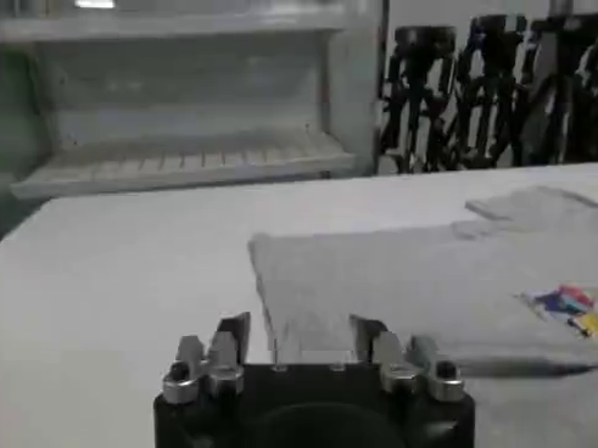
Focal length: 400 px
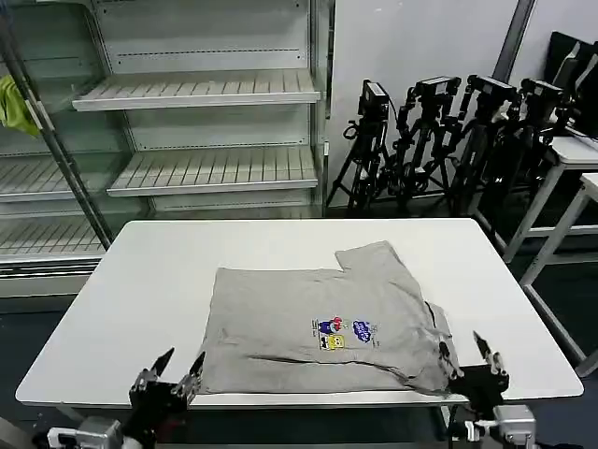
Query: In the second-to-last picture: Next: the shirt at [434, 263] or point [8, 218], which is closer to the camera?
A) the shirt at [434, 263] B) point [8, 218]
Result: A
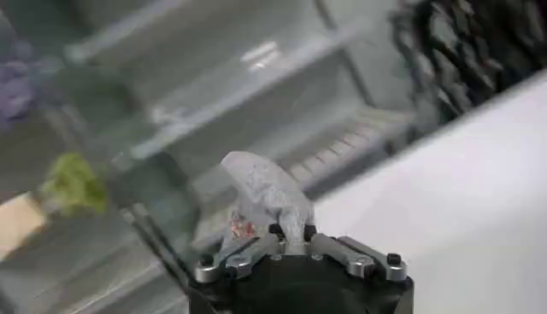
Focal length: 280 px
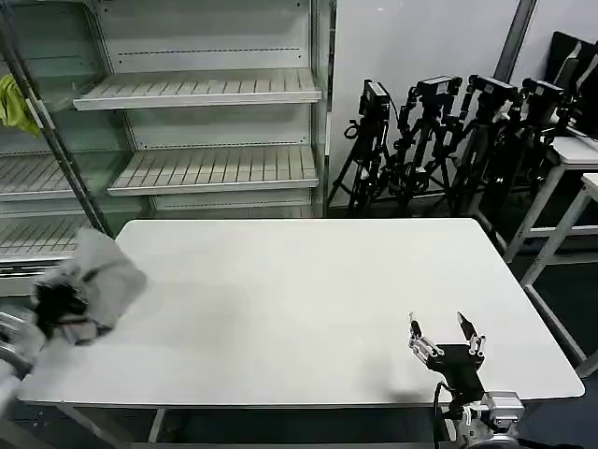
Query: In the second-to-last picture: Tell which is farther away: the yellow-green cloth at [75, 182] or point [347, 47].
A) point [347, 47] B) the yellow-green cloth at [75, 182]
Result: A
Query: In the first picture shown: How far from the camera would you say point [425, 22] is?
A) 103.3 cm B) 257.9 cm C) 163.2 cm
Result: C
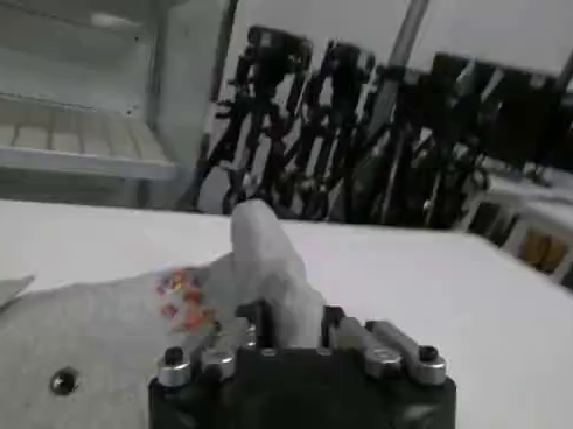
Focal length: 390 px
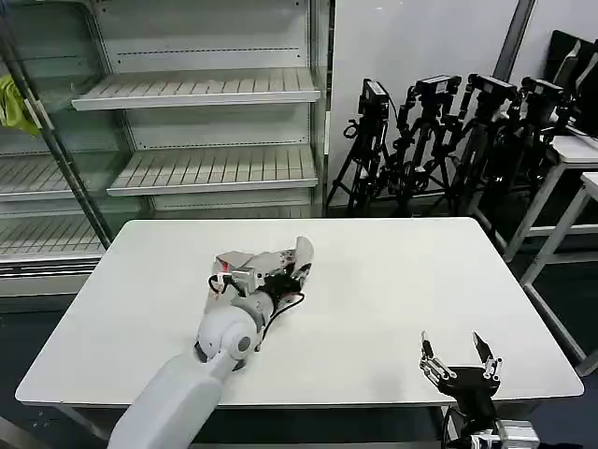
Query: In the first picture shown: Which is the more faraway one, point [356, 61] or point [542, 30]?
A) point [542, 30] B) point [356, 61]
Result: A
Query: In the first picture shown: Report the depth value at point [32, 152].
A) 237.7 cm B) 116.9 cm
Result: B
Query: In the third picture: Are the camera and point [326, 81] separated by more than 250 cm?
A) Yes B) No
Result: B
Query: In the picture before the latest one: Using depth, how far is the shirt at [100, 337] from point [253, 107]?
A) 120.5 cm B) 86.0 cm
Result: B
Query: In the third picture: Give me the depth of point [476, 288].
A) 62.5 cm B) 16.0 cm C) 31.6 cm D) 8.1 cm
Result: C
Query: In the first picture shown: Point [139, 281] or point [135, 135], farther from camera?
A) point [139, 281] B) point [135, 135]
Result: B
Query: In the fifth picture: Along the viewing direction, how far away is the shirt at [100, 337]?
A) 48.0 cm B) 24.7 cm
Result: B
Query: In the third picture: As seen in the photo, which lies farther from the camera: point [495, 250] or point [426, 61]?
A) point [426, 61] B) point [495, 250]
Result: A
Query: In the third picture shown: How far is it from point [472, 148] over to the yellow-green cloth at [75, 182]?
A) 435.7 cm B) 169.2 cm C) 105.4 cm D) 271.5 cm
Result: C
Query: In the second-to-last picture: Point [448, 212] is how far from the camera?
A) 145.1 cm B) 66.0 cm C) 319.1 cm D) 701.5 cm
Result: A
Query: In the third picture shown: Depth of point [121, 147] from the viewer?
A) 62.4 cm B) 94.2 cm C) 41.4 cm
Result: B
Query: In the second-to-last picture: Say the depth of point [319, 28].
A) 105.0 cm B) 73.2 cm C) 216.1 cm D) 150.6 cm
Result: D
